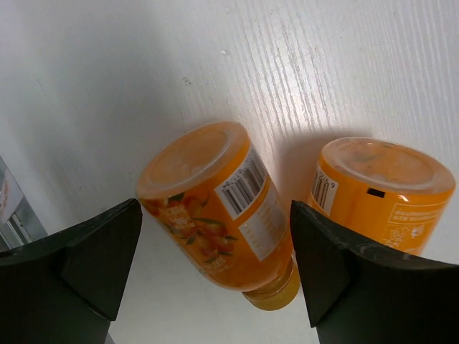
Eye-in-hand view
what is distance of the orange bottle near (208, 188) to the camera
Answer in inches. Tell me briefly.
About 4.3 in.

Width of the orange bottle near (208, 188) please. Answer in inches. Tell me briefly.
Maybe 2.0 in.

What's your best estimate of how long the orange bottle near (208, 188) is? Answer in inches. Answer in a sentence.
It's about 4.7 in long.

